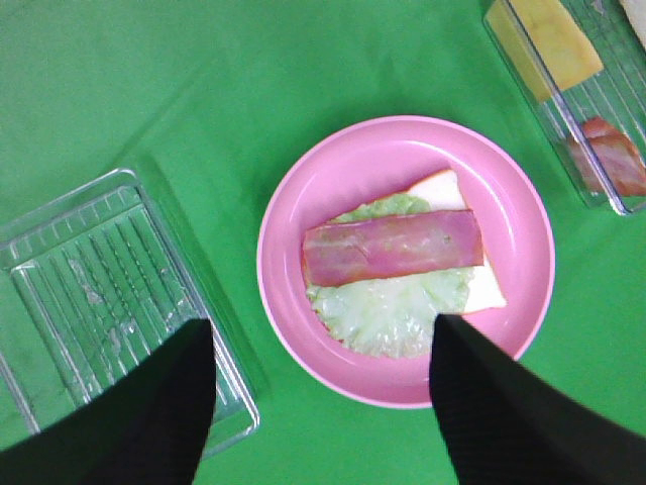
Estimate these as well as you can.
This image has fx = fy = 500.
[request] How long is the bacon strip seen at 387,247 physically (centimeters)?
[reply] About 12.5 centimeters
[request] How wide must the gripper open to fit around the bacon strip seen at 387,247 (centimeters)?
[reply] About 4.3 centimeters
[request] Taking depth into account, what's the distance between the plate seen at 373,159 and the tray seen at 97,285 (centimeters)?
[reply] About 22.6 centimeters
